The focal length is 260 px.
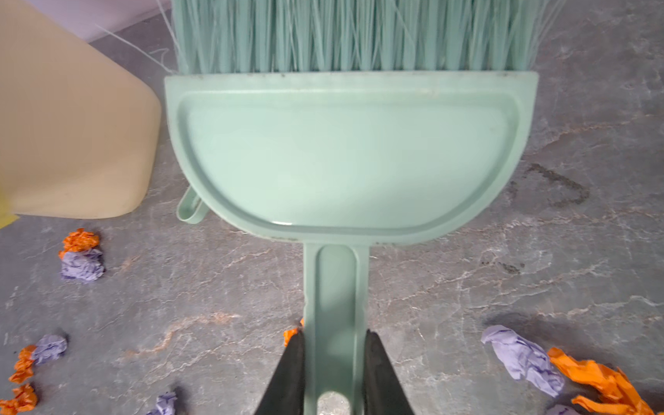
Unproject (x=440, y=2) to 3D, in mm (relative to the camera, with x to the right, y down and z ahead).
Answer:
(35, -63, 84)

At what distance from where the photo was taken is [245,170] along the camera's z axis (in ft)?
0.307

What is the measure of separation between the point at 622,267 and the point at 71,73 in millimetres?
495

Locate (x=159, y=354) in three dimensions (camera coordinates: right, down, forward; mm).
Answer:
(-194, 154, 298)

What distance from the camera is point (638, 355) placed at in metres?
0.168

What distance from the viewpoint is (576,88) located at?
0.200 meters

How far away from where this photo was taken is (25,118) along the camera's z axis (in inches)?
9.00

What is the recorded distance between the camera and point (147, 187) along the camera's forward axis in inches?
13.62

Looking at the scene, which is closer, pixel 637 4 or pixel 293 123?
pixel 293 123

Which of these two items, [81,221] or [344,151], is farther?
[81,221]

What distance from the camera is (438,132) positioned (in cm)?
8.6

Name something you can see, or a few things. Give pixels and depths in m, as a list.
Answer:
- brush [342, 153]: 0.089 m

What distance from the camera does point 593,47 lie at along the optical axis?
0.200 m

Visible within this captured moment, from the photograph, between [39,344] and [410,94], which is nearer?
[410,94]

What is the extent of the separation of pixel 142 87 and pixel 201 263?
23.3 centimetres

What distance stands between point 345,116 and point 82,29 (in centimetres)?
65.6

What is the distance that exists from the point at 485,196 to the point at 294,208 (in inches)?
2.53

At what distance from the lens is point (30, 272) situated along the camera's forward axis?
0.412m
